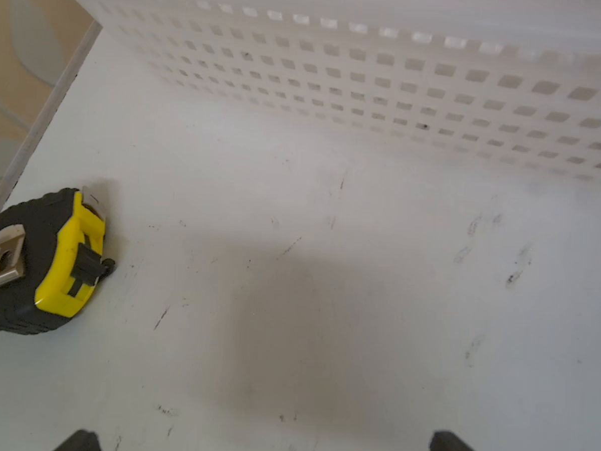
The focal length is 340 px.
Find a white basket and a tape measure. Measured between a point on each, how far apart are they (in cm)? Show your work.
White basket: pixel (558, 77), depth ~ 10.4 cm
Tape measure: pixel (33, 267), depth ~ 17.4 cm
Difference across the image ~ 21.8 cm
Depth difference = 17.4 - 10.4 = 7.0 cm
Straight-line distance = sqrt(difference across the image**2 + depth difference**2) = sqrt(21.8**2 + 7.0**2) = 22.9 cm
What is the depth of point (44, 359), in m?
0.192
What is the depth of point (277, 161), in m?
0.210
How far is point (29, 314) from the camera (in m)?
0.169
